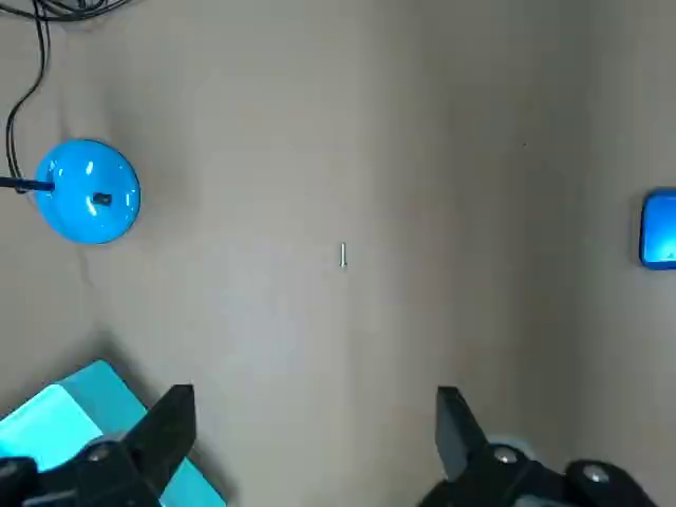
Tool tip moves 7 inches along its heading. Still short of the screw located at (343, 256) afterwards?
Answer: yes
